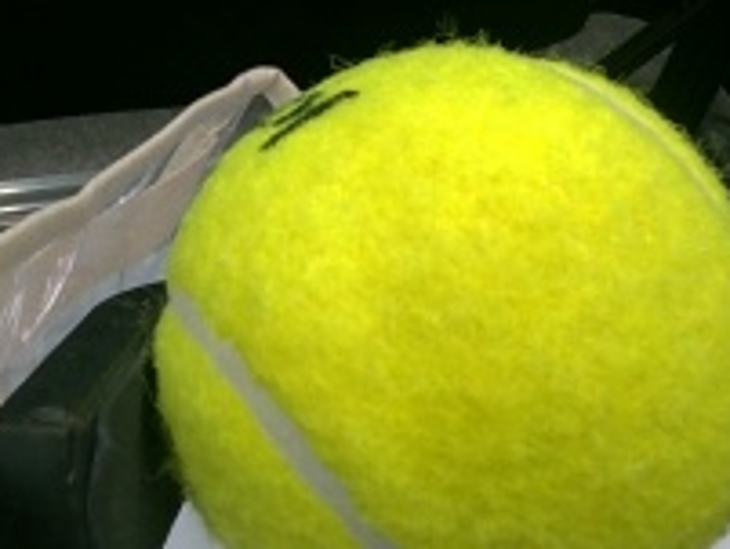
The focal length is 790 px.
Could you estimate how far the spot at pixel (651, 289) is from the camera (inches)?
About 3 in.

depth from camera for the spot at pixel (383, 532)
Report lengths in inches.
About 3 in.

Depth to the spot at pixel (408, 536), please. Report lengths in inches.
About 3 in.

